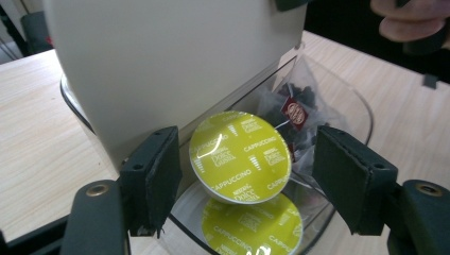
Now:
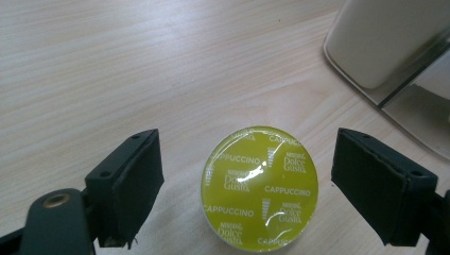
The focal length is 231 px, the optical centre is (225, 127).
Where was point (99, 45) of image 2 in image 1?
out of view
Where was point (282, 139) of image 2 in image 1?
moved
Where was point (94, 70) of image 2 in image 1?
out of view
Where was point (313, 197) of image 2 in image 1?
moved
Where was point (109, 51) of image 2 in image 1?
out of view
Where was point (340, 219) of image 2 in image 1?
out of view
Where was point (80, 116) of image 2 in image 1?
out of view
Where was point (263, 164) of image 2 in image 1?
moved
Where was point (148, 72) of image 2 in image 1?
out of view
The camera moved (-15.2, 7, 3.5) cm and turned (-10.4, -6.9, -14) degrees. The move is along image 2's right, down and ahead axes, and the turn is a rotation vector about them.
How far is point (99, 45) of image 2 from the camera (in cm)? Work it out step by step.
Match in image 1: out of view, so can't triangulate
Estimated depth ≈ 18.4 cm
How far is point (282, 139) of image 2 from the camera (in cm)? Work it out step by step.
Match in image 1: it moved, so can't triangulate
Estimated depth ≈ 10.7 cm
